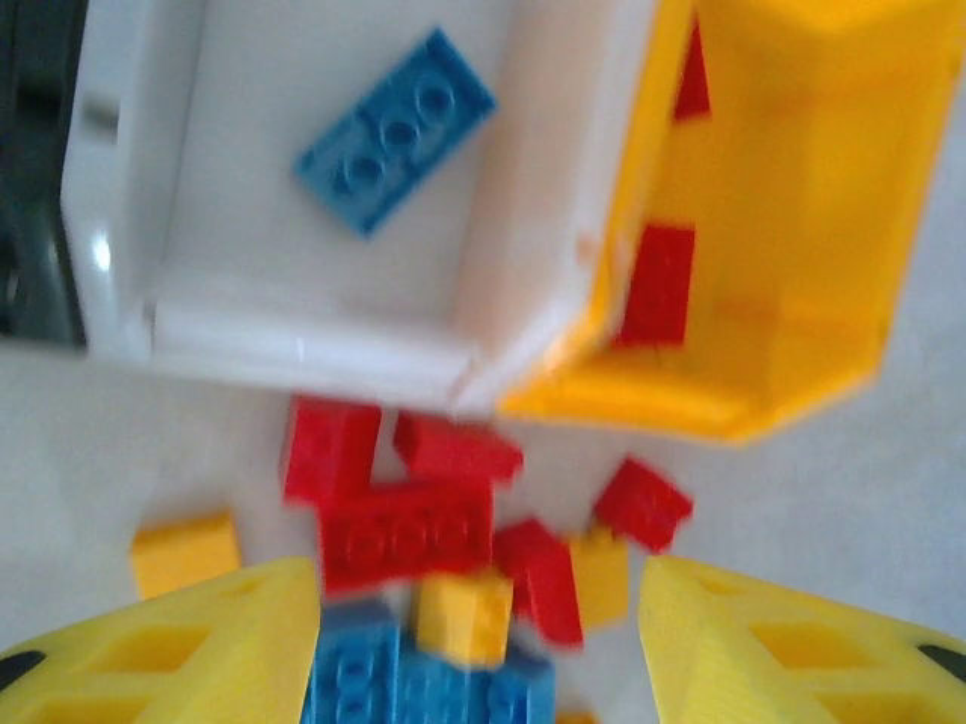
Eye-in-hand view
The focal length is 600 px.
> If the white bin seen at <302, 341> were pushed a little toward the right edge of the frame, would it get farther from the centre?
no
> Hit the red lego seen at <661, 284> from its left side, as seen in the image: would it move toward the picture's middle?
no
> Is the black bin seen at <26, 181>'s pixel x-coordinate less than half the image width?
yes
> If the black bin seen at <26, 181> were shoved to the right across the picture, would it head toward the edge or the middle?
the middle
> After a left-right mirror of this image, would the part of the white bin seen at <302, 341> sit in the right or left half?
right
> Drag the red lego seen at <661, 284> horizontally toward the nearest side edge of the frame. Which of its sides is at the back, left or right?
left
